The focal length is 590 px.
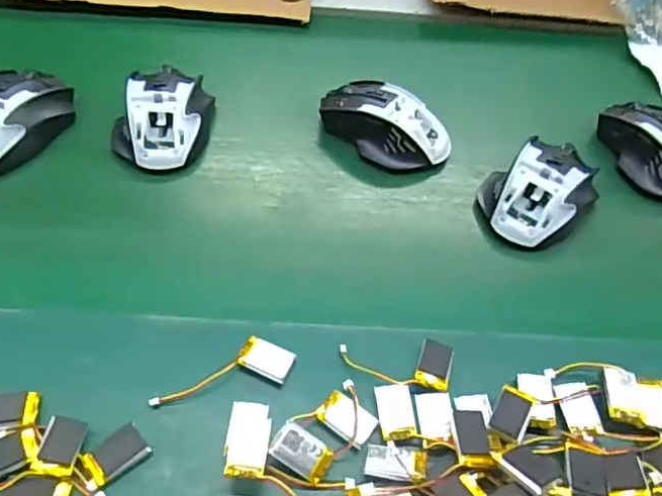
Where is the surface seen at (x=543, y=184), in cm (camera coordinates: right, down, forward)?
(16.1, -4.8, 44.5)

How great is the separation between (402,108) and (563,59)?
31.7cm

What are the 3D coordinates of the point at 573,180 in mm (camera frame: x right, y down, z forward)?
(185, -52, 446)

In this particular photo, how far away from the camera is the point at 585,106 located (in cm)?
69.9

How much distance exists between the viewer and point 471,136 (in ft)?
2.717

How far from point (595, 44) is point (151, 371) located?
0.589 meters

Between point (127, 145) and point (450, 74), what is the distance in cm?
49.0

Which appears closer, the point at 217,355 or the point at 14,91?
the point at 217,355

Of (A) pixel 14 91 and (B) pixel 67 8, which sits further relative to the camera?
(B) pixel 67 8

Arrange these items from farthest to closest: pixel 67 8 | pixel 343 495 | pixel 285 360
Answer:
pixel 67 8 → pixel 285 360 → pixel 343 495

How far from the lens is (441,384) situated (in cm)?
34.7

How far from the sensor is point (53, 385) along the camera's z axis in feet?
1.120

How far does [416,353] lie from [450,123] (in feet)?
1.788

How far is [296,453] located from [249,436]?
0.090 ft

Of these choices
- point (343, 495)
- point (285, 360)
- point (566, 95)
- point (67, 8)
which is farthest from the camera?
point (566, 95)

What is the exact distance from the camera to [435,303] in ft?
1.572

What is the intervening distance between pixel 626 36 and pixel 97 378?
0.617 meters

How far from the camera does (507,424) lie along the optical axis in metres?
0.328

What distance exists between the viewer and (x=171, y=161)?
0.466m

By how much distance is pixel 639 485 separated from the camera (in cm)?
30.5

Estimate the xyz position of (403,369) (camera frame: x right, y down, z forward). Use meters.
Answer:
(0.044, 0.073, 0.352)

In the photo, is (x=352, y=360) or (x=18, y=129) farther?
(x=18, y=129)

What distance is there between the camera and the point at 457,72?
2.595ft
